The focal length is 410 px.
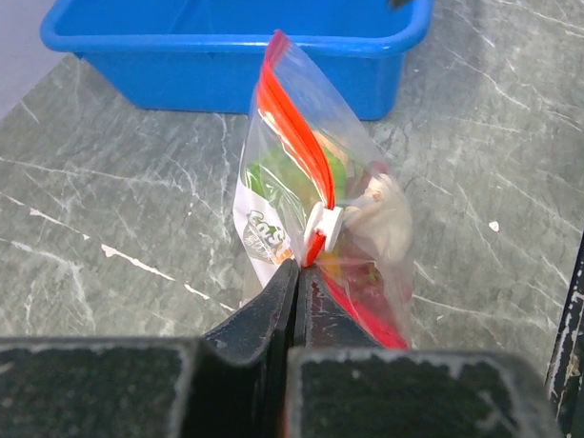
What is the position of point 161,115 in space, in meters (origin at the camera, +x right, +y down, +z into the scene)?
(-0.162, -0.129, 0.526)

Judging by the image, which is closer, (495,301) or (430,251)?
(495,301)

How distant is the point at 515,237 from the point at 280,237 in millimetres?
294

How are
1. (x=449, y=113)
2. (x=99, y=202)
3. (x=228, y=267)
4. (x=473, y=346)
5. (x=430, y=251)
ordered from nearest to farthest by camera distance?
(x=473, y=346), (x=430, y=251), (x=228, y=267), (x=449, y=113), (x=99, y=202)

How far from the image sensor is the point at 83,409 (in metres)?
0.032

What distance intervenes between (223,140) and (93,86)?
0.233 metres

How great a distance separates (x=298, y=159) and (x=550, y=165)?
343mm

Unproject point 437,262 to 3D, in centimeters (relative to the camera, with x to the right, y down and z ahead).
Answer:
(13.2, 3.9, 36.4)

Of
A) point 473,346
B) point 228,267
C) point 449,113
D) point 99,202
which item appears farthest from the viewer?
point 99,202

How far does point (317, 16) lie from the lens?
0.558 meters

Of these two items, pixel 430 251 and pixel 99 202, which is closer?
pixel 430 251

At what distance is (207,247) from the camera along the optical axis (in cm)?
42.0

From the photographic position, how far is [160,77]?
0.452 meters

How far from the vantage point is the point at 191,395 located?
0.034 meters

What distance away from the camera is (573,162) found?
0.382 metres

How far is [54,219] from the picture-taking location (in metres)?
0.478

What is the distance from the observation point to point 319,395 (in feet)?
0.103

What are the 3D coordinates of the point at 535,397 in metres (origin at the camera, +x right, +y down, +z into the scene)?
(0.019, 0.014, 0.030)

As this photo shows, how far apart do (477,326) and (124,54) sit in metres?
0.421

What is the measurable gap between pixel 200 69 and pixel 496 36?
1.157 feet

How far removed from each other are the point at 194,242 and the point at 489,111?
34.2 centimetres

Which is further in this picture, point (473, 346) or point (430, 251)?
point (430, 251)

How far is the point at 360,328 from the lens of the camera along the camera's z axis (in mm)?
86
